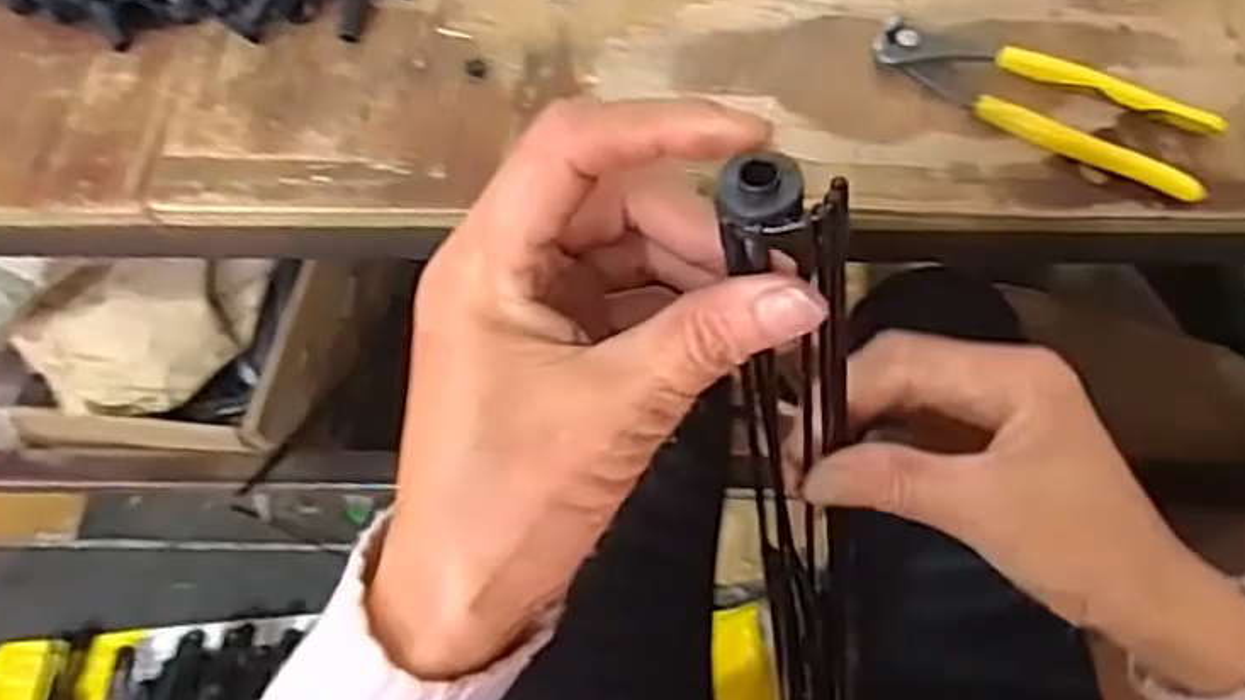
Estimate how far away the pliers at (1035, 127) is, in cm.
49.1
